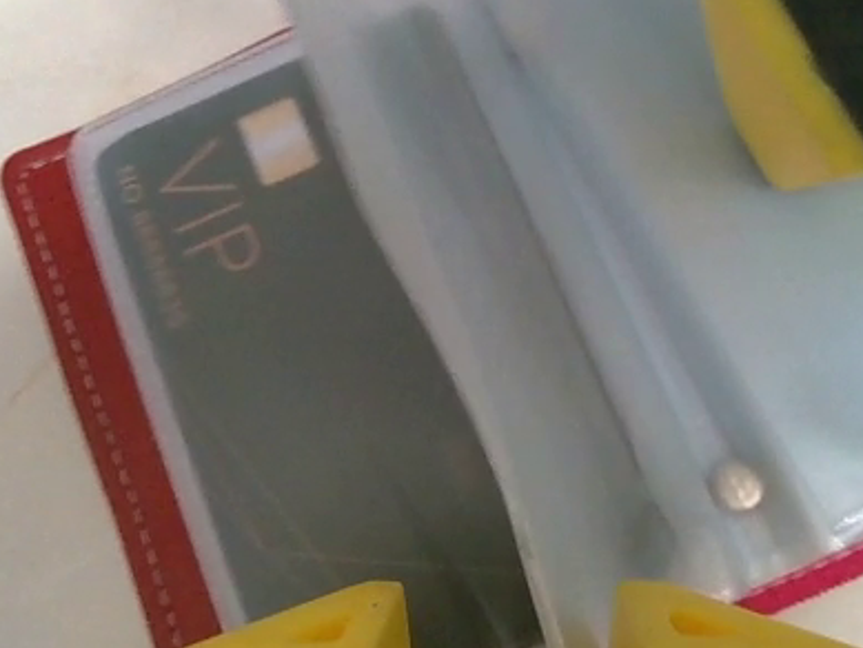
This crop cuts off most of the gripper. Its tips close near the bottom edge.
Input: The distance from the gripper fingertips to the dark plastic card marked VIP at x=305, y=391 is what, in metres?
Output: 0.049
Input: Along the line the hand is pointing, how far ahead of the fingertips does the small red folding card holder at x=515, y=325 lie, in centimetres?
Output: 4.0
